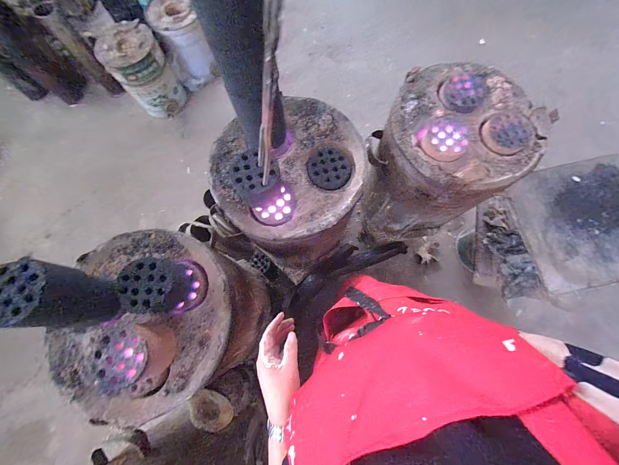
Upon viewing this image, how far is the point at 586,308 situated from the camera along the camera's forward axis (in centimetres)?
134.6

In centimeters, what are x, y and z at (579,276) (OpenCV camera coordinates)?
(76.7, 12.4, 74.6)

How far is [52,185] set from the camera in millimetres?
1494

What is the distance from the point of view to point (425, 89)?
680mm

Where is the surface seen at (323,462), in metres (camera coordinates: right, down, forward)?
(0.011, 0.181, 0.207)

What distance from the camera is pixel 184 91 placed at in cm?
164.0

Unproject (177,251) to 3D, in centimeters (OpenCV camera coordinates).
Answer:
(-29.2, 4.1, 58.3)

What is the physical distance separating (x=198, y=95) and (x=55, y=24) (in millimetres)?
705

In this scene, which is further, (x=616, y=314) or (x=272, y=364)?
(x=616, y=314)

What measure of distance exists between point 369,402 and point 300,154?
54.6 cm

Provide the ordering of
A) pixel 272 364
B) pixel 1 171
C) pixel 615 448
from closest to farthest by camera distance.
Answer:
pixel 615 448 < pixel 272 364 < pixel 1 171

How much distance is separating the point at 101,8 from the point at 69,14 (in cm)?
20.6

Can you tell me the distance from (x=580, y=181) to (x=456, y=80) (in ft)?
1.80

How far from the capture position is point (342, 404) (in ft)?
0.76

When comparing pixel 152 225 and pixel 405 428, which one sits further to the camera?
pixel 152 225

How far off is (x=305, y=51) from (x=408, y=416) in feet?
6.73

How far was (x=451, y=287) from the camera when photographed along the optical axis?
1403 mm

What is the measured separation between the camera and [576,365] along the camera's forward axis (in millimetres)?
175

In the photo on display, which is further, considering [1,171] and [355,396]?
[1,171]

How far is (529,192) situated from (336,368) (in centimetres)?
88.5

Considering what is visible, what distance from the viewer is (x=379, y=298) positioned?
1.575 feet

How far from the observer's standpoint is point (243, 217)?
23.35 inches

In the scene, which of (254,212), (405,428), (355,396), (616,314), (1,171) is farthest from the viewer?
(1,171)
